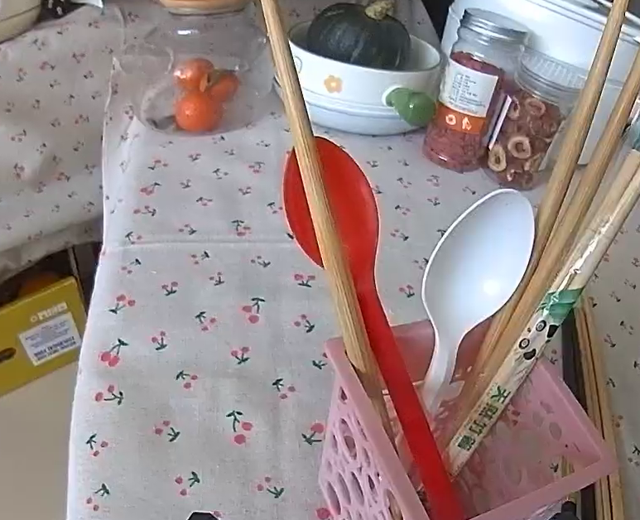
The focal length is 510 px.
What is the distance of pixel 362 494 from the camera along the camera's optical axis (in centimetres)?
17.0

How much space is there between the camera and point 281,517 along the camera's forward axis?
0.693 feet

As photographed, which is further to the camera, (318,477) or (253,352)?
(253,352)

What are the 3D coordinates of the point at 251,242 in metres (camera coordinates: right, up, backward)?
(-0.047, 0.013, -0.350)

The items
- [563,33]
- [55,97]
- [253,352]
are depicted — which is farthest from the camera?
[55,97]

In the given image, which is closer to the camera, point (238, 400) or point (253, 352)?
point (238, 400)

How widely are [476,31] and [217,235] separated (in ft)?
0.855

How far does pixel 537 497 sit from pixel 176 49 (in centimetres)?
42.1

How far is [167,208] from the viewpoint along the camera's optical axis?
1.209 ft

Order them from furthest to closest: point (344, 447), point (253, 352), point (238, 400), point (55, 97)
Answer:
point (55, 97) → point (253, 352) → point (238, 400) → point (344, 447)

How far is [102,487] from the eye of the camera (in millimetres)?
213

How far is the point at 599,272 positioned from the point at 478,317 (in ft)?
0.920

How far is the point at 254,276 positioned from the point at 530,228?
202mm

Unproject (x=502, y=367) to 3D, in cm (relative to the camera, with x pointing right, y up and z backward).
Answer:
(6.4, -3.6, -16.8)

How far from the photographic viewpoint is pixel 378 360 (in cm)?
16.5

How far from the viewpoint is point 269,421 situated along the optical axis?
250 millimetres

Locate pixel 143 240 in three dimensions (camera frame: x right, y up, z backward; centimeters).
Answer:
(-12.2, 1.8, -34.1)

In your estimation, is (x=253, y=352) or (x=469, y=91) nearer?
(x=253, y=352)

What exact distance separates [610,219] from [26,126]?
1.839 feet

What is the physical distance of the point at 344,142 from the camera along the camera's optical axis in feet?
1.541

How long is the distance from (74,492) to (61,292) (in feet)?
1.312

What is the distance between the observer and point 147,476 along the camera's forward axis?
220mm

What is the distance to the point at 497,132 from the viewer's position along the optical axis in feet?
1.425
